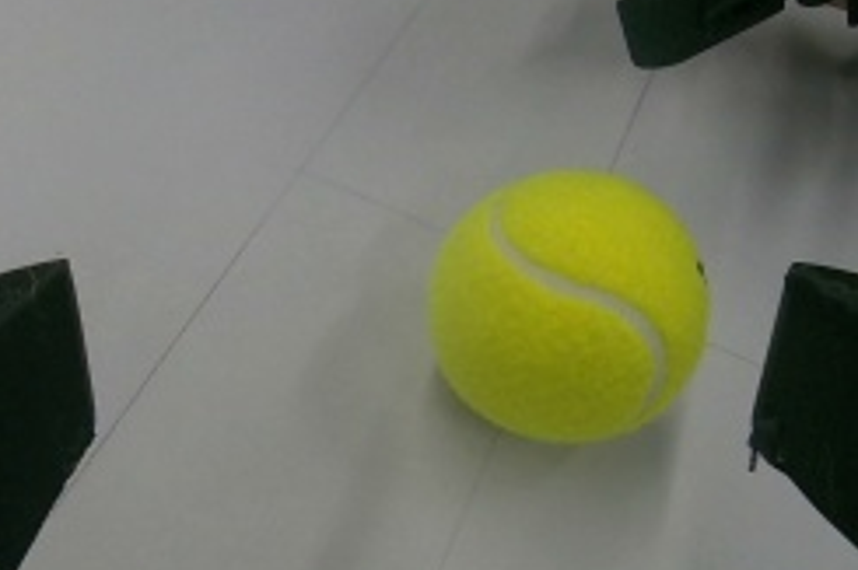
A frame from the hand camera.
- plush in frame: No.
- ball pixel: (x=572, y=302)
